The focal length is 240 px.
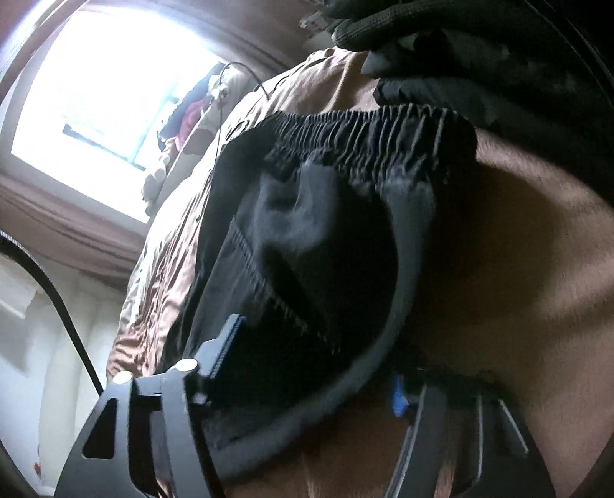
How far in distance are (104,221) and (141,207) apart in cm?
29.5

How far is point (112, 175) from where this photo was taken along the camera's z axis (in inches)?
57.12

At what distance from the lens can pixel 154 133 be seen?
1.770 meters

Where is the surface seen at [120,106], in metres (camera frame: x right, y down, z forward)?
(-1.724, -1.450, 1.470)

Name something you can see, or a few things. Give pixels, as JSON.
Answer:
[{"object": "bright window", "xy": [108, 77]}, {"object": "pants", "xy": [307, 230]}, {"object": "black cable", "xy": [61, 308]}, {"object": "waistband", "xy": [365, 130]}]

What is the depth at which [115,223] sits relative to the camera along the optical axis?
1264 millimetres

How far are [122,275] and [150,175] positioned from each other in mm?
761

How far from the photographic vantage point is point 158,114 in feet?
5.535

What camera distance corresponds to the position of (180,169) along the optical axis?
4.508 feet

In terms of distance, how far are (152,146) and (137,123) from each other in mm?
293

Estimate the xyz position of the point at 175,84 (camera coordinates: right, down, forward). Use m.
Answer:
(-1.174, -1.611, 1.591)

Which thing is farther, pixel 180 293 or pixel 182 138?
pixel 182 138

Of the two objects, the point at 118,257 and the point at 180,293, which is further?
the point at 118,257

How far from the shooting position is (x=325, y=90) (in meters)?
0.237

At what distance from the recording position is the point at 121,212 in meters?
1.234

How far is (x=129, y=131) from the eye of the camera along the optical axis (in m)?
1.655

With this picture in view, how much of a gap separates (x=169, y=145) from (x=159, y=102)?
0.786m

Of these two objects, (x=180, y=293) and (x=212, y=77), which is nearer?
(x=180, y=293)
